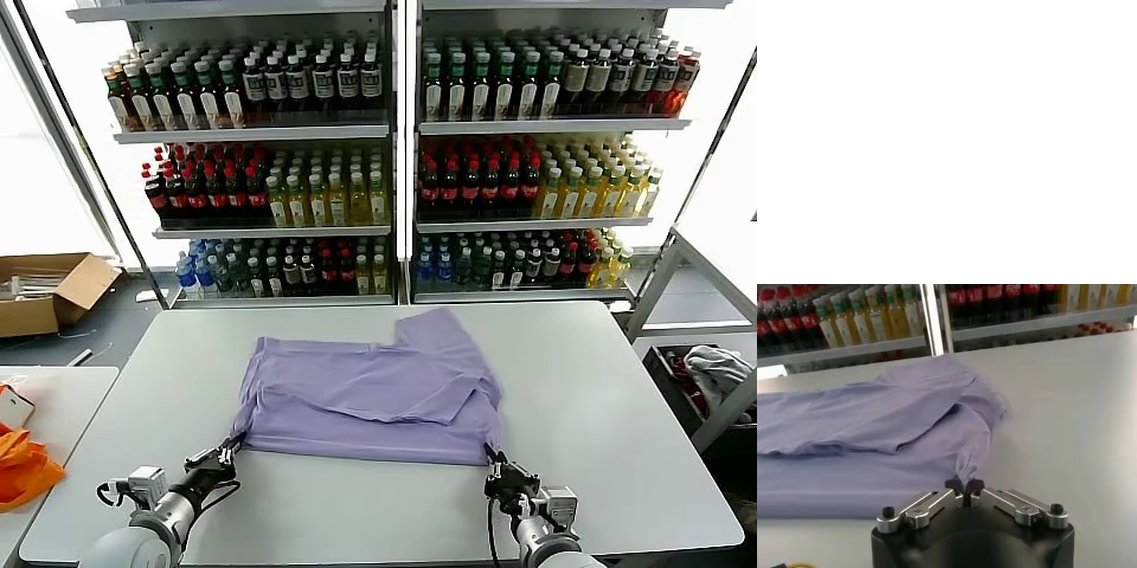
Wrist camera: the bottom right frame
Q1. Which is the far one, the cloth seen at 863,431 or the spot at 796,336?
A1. spot at 796,336

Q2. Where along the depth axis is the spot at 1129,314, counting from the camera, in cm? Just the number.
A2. 94.6

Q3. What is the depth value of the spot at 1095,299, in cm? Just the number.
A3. 94.7

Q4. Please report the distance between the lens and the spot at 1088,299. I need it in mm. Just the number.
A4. 951

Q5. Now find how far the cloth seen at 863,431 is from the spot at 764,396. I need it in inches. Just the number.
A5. 11.9

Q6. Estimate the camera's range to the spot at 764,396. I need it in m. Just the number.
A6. 0.493

